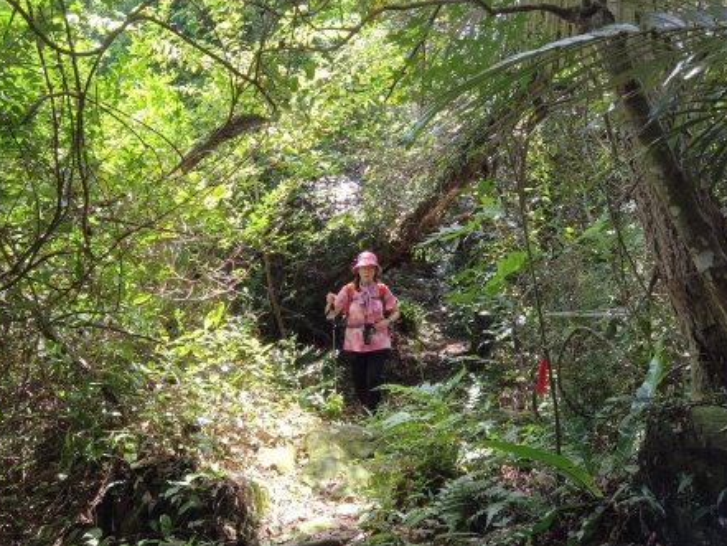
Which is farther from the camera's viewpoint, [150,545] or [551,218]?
[551,218]

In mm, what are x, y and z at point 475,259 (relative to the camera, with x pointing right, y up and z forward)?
(1007, 119, 6940)

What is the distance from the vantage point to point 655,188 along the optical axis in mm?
2944

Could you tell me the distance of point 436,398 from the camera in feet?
15.4

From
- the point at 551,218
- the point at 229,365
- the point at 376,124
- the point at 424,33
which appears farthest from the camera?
the point at 376,124

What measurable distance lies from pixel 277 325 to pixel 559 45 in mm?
6769

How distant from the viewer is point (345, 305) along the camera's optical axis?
646 centimetres

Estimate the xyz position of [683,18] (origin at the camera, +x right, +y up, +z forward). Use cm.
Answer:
(85, 68, 207)

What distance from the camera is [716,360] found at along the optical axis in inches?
119

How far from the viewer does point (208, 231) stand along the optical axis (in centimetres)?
507

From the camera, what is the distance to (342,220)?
7976mm

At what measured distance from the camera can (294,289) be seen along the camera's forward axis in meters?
8.51

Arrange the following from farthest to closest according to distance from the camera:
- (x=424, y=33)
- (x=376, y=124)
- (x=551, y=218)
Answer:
(x=376, y=124)
(x=551, y=218)
(x=424, y=33)

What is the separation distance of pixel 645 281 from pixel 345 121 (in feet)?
12.7

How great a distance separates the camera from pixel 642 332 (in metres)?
4.20

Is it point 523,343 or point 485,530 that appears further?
point 523,343

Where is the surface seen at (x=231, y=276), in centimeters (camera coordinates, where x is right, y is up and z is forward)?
(-109, -3, 634)

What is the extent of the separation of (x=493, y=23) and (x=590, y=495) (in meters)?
1.88

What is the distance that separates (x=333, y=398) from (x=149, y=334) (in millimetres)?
2056

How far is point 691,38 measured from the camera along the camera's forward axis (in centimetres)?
213

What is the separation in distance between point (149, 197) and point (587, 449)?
246 cm

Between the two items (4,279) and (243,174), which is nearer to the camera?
(4,279)

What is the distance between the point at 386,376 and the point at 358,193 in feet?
6.49
